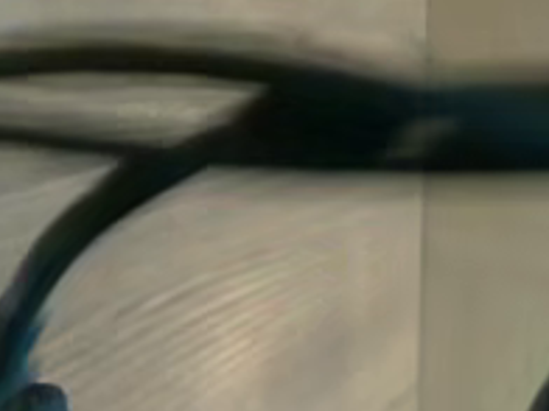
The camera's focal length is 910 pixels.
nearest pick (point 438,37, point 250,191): point 250,191
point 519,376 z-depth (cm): 95.0
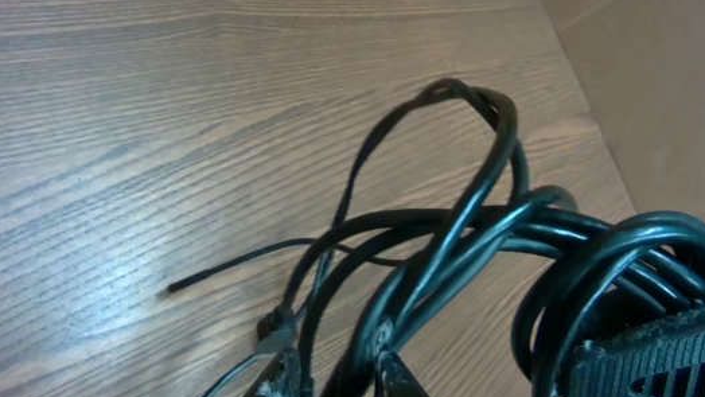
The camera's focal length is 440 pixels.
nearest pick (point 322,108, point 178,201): point 178,201
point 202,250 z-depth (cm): 33.7
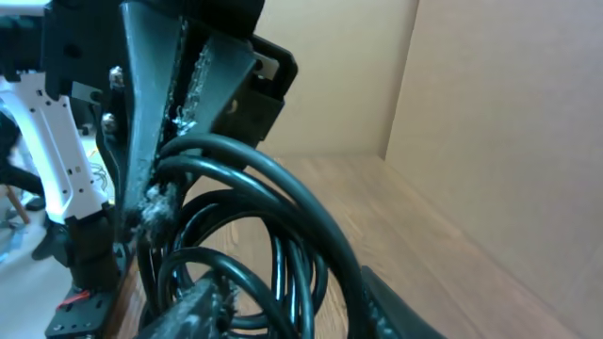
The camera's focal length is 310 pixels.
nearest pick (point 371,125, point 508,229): point 508,229
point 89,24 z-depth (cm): 11.8
